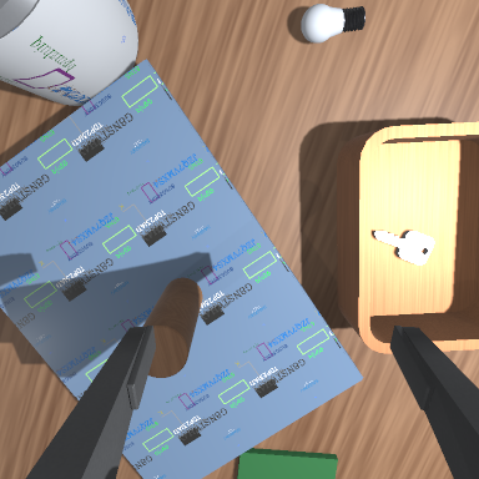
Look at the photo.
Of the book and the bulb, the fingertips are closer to the book.
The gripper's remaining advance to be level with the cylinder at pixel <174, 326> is three centimetres.
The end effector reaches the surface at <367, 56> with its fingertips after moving six centimetres right, eight centimetres up and fifteen centimetres forward.
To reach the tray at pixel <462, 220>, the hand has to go right.
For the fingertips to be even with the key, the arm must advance twelve centimetres.
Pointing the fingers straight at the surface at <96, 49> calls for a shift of seven centimetres left and eight centimetres up.
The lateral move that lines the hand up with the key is nine centimetres right.
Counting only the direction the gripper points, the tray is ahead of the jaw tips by twelve centimetres.
